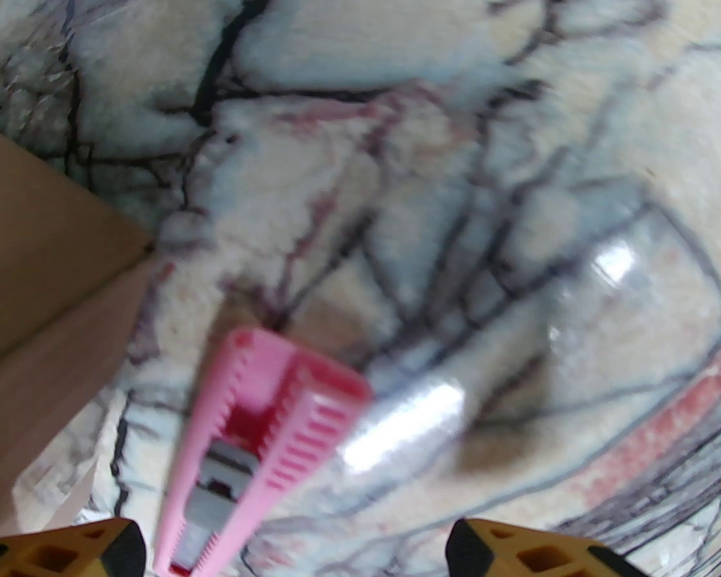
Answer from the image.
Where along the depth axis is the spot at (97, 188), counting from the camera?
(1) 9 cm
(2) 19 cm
1
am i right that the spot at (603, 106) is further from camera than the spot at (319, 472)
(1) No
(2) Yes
1
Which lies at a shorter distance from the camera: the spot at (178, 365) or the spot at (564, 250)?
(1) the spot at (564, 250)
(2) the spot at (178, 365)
1
